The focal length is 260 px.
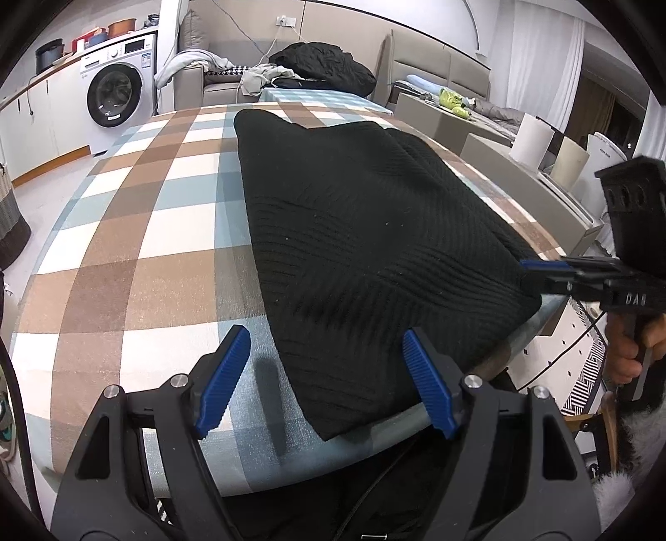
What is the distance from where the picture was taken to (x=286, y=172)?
0.730ft

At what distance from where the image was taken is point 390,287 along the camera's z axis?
0.508 feet

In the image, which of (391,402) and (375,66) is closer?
(391,402)

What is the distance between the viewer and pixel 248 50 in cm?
160.7

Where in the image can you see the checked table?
(137,258)

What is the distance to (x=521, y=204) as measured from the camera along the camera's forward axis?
414mm

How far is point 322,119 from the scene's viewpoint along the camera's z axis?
0.527 metres

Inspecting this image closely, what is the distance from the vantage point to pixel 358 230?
0.188 meters

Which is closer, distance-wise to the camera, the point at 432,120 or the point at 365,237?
the point at 365,237

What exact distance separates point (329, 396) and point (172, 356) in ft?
0.308

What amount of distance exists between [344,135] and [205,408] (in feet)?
1.128

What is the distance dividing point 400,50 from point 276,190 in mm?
3273

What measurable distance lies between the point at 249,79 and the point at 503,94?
3.704m

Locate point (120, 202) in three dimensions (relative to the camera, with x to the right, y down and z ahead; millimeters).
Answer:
(-236, -68, 219)

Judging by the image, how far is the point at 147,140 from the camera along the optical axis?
0.357m

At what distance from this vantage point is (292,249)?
166mm

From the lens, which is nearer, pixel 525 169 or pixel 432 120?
pixel 525 169

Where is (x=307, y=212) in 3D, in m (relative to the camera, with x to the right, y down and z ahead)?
(-0.013, -0.037, 0.192)
